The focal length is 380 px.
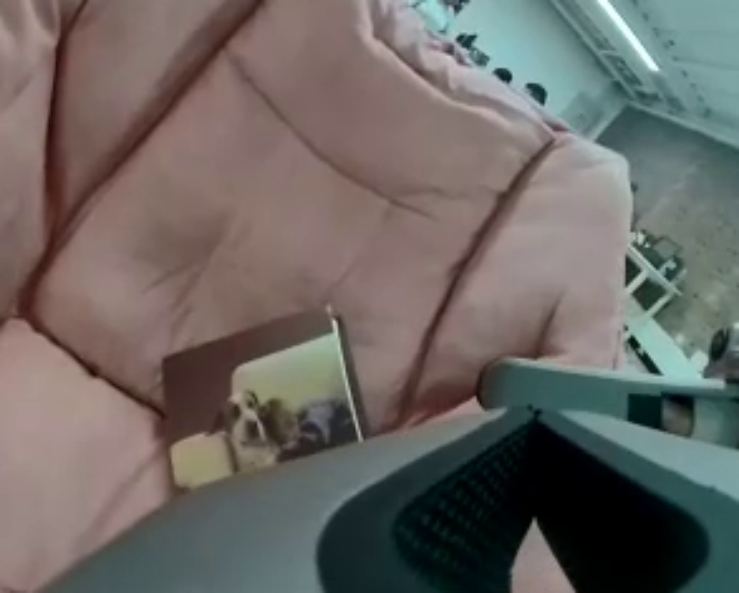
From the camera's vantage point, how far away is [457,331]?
0.405m

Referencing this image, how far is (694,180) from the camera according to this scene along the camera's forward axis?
10.697 feet

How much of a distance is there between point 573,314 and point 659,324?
3915 millimetres

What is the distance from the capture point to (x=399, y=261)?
1.407 feet

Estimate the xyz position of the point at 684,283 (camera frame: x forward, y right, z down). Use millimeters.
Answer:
(3029, 3193, -18)

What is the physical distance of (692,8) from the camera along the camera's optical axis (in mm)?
2036

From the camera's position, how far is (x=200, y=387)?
321 millimetres

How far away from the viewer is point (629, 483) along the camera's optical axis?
63 millimetres

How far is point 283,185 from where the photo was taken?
40.2cm

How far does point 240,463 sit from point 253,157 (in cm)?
27.0

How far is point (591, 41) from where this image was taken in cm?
366.5

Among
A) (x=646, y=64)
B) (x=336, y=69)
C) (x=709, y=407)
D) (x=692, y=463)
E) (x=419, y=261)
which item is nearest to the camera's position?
(x=692, y=463)

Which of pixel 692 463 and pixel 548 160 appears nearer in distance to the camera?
pixel 692 463

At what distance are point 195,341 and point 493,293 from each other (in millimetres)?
298

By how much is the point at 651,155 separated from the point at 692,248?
1707 mm

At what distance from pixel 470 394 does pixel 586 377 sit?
27.5cm

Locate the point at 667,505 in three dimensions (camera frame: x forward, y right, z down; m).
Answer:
(0.052, 0.049, 0.042)

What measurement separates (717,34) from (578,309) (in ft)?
13.719

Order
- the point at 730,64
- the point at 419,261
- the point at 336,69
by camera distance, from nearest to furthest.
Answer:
the point at 336,69 → the point at 419,261 → the point at 730,64

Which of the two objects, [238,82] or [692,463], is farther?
[238,82]

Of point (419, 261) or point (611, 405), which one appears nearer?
point (611, 405)

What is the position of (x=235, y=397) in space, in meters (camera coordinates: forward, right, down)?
(0.307, -0.102, 0.075)

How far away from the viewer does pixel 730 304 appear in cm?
251.0
